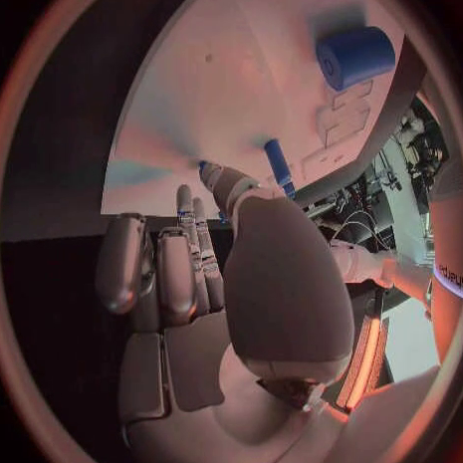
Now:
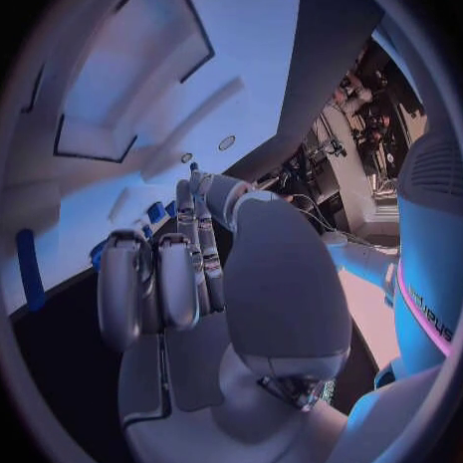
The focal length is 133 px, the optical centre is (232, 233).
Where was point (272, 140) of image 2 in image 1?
[351, 164]
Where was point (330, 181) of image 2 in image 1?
[385, 214]
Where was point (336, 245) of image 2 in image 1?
[388, 260]
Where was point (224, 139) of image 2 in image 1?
[337, 156]
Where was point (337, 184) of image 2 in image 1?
[391, 218]
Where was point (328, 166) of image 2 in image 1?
[383, 198]
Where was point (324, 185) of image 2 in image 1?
[379, 217]
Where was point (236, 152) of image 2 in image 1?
[334, 167]
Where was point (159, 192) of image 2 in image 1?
[297, 176]
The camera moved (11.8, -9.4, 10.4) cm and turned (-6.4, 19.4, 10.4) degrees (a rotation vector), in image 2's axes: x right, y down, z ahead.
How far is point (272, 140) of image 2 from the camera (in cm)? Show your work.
Match in image 1: (351, 164)
Lens distortion: too large to triangulate
Depth by eye ≈ 24.0 cm
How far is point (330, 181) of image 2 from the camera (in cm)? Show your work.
Match in image 1: (385, 214)
Lens distortion: too large to triangulate
Depth by eye ≈ 120.0 cm
